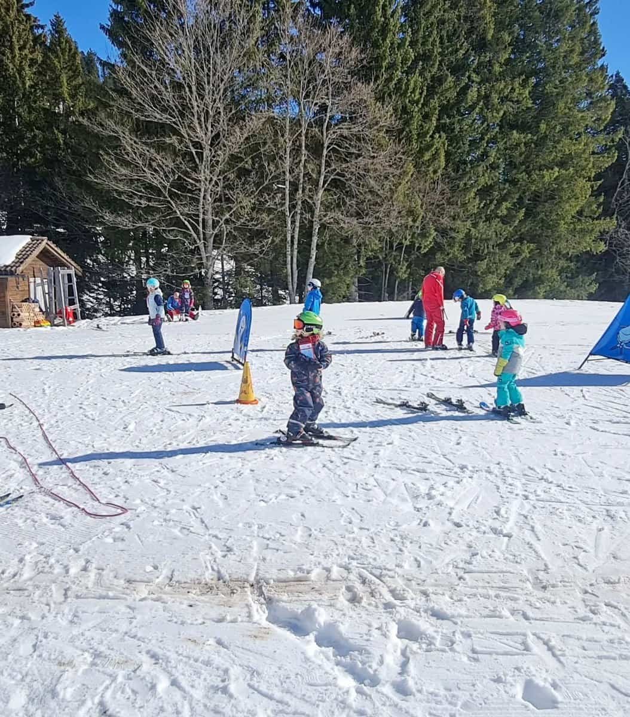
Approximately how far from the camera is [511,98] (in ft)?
105

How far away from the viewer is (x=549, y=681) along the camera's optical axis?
280 centimetres

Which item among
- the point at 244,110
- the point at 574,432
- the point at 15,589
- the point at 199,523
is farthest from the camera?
the point at 244,110

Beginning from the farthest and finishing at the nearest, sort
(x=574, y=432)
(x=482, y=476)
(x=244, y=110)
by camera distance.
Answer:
(x=244, y=110) → (x=574, y=432) → (x=482, y=476)

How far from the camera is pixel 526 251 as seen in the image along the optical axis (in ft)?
109

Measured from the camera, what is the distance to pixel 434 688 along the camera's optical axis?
9.12 ft

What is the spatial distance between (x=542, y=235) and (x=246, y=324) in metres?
29.8

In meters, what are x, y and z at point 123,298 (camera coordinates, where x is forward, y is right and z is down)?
(31.86, -11.77, -3.69)

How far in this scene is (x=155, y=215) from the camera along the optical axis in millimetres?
26891

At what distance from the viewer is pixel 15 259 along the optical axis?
788 inches

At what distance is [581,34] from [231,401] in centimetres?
3926

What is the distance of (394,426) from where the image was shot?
735 centimetres

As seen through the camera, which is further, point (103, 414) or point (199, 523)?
point (103, 414)

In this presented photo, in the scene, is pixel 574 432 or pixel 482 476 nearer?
pixel 482 476

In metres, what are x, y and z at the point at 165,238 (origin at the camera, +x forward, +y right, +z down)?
(27.83, -8.00, -6.46)

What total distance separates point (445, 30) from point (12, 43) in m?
25.1

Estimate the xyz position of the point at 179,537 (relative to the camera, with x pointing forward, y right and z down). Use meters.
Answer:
(4.36, -1.14, 1.51)

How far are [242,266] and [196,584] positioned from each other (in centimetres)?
2677

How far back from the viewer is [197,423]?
24.7 feet

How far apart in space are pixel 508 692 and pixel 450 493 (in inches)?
95.8

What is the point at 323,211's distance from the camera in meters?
28.5

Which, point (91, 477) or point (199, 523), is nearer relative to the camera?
point (199, 523)

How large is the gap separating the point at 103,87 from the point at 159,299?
20.9 m
